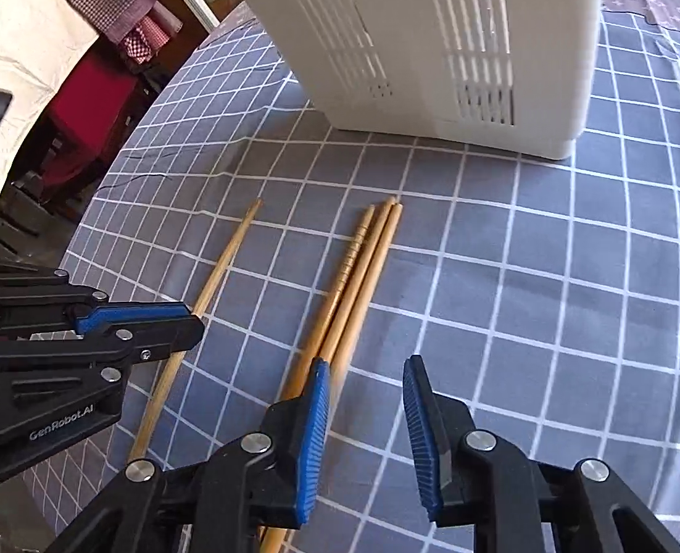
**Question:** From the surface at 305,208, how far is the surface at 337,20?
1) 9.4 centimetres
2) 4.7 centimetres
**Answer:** 1)

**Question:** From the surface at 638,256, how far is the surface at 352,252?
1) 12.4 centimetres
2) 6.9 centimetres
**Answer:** 1)

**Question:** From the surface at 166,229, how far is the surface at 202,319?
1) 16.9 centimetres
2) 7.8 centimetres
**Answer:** 2)

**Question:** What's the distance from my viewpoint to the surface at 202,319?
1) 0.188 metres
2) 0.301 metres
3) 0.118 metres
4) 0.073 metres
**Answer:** 1)

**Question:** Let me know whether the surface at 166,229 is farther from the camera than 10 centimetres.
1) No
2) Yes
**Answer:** 2)

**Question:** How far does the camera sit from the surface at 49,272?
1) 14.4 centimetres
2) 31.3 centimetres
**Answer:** 1)

